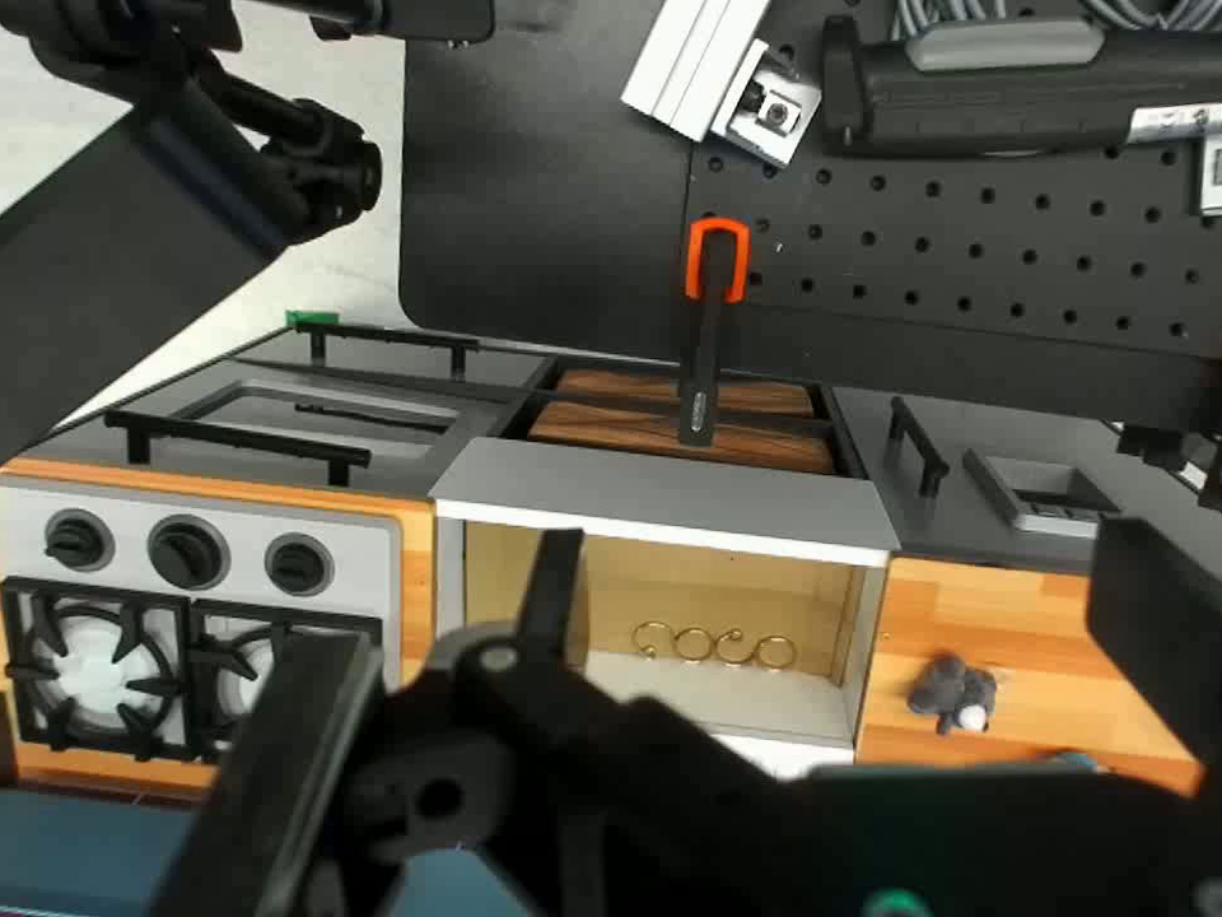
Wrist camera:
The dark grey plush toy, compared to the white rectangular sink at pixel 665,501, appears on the right side in the image.
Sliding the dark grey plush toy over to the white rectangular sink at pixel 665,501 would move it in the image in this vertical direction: up.
